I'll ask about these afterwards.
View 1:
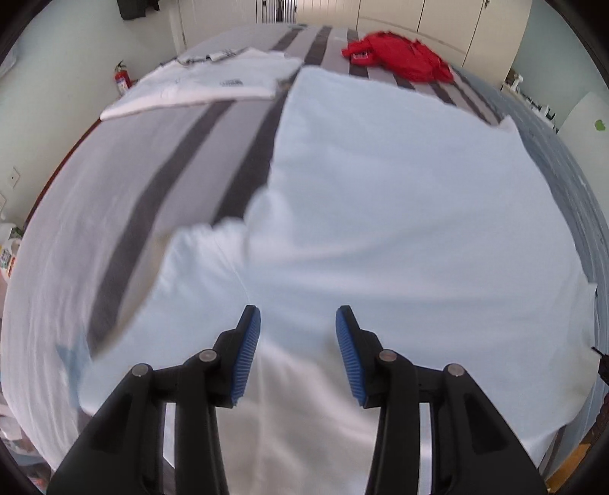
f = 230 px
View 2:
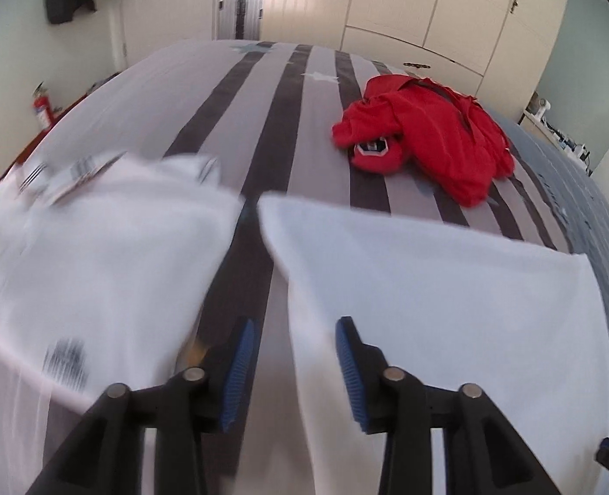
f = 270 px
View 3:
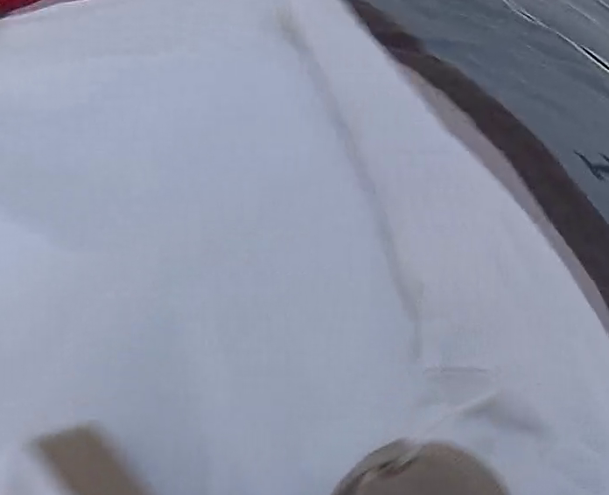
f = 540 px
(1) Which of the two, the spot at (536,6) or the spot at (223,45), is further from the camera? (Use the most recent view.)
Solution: spot at (536,6)
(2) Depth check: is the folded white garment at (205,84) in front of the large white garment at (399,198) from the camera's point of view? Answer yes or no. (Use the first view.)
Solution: no
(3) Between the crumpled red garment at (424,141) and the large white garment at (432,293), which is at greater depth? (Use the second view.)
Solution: crumpled red garment
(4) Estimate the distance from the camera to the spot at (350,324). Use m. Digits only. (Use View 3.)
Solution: 0.175
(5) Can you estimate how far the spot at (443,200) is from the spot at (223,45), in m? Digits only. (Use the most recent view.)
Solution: 0.180
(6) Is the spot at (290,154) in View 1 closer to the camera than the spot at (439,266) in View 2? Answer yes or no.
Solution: no
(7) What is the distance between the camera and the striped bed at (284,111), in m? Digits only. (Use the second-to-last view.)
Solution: 0.332
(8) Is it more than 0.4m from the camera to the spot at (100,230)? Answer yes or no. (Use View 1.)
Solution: no
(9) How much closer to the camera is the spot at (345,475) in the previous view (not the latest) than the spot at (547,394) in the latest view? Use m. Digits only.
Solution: 0.056
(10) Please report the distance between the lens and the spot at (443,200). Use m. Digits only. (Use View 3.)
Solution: 0.227
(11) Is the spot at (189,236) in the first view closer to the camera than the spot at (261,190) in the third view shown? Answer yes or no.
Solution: yes
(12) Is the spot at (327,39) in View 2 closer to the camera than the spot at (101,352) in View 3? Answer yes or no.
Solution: no
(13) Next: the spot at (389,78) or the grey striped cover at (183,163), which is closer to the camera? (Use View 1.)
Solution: grey striped cover at (183,163)
